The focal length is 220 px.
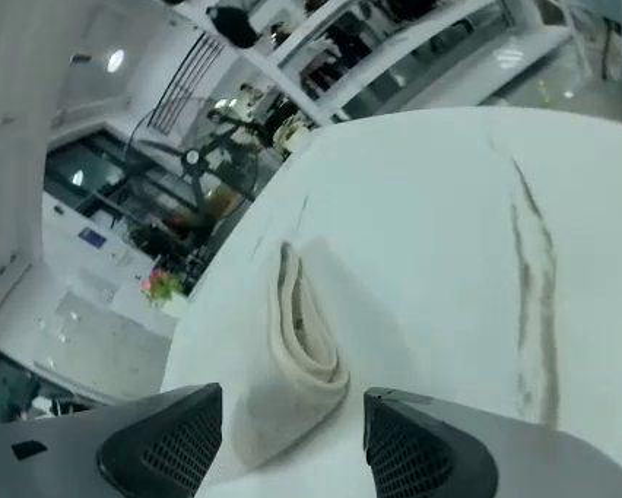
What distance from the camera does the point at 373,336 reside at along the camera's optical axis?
0.118m

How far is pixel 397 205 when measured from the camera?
16.6cm

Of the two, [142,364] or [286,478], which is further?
[142,364]

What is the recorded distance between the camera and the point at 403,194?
16.7 cm

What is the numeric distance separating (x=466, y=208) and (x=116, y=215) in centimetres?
531.0

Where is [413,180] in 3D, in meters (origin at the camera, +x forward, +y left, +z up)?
(0.167, -0.081, 0.055)

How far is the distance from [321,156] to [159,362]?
2873mm

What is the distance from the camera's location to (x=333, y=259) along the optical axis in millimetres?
189

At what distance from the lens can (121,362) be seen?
171.8cm

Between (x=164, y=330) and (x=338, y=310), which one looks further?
(x=164, y=330)

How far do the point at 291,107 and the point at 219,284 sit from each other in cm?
262.9

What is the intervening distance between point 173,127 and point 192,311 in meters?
1.202

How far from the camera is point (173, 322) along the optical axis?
251.8 centimetres

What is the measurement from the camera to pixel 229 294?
348 mm

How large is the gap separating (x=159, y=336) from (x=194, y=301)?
99.41 inches

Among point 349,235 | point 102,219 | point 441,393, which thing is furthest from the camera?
point 102,219

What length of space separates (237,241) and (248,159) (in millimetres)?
991

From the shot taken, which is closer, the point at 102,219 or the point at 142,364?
the point at 142,364

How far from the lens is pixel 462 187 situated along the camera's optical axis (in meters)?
0.128

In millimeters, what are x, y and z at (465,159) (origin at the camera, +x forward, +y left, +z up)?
(137, -107, 64)

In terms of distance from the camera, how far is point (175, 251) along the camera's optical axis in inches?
146.35

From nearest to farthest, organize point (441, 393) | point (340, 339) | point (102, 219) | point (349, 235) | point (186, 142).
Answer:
point (441, 393)
point (340, 339)
point (349, 235)
point (186, 142)
point (102, 219)

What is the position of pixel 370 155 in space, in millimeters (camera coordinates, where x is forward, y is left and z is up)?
(247, -68, 108)
